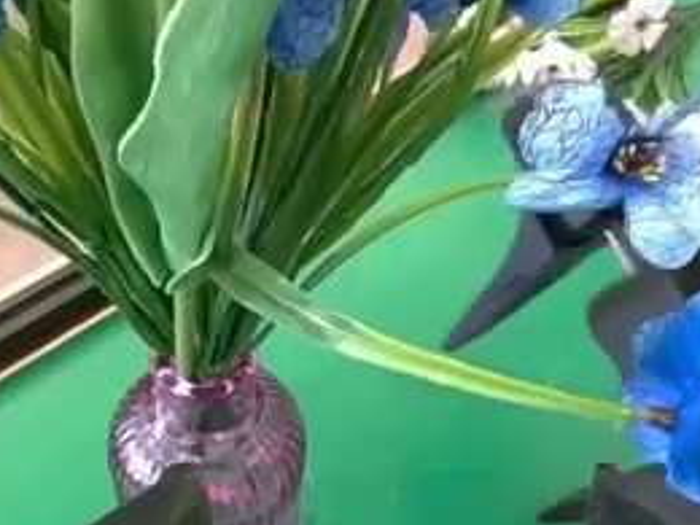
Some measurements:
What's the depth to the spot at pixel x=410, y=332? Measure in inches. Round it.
16 inches or so.

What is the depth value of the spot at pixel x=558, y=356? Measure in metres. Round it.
I'd say 0.41 metres.

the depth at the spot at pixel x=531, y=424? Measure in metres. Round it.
Depth: 0.38 metres.

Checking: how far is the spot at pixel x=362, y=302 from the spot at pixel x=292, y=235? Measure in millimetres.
Around 250 millimetres.

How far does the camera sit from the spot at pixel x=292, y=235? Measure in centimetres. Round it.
Maybe 17 centimetres.

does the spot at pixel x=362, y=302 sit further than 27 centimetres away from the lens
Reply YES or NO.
YES

